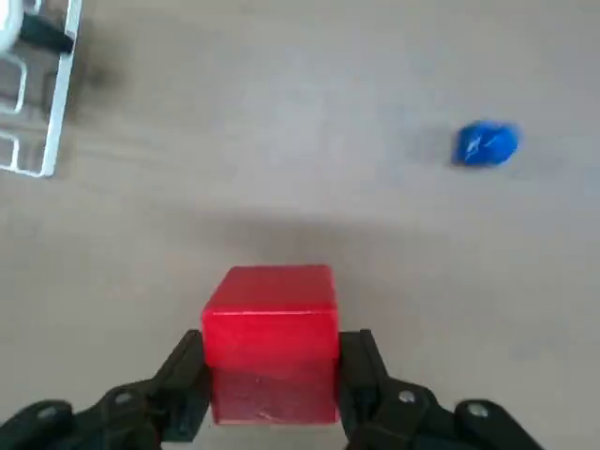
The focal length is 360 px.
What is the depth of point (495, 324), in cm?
35.1
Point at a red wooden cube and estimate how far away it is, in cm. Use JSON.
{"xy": [270, 328], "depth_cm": 11.8}
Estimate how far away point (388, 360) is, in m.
0.36
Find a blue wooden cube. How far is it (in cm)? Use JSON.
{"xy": [486, 144], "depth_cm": 28.3}
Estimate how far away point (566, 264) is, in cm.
34.1
